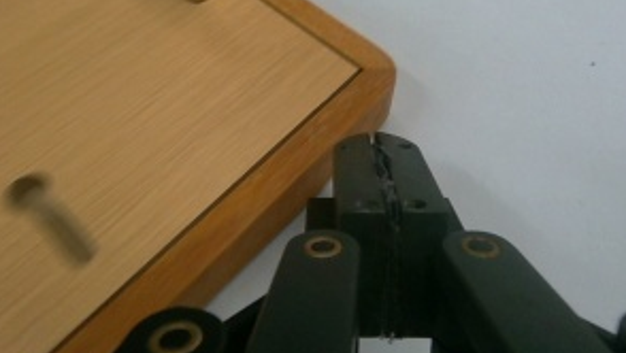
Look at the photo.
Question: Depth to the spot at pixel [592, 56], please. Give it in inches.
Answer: 5.7 in

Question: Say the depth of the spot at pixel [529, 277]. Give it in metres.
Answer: 0.063 m

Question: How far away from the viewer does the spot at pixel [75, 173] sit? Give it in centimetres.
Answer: 10.9 cm

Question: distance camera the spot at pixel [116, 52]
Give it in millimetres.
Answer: 124 mm

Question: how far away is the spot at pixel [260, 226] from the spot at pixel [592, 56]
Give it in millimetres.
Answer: 121 mm

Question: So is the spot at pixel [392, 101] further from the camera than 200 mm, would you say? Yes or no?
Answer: no

